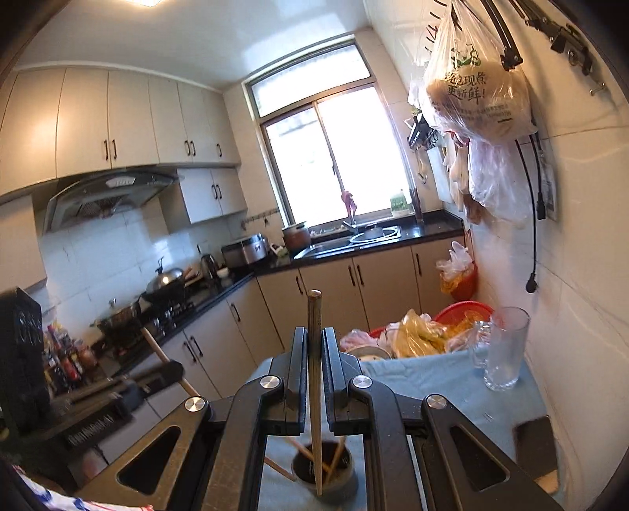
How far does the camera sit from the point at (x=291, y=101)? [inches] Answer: Its depth is about 71.1 in.
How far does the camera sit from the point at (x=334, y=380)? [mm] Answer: I'd say 83 mm.
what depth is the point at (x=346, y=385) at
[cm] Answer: I'd estimate 8.1 cm.
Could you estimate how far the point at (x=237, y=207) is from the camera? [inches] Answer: Approximately 80.8 in.
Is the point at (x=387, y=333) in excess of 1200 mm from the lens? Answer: no
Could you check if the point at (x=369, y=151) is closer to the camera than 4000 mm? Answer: yes
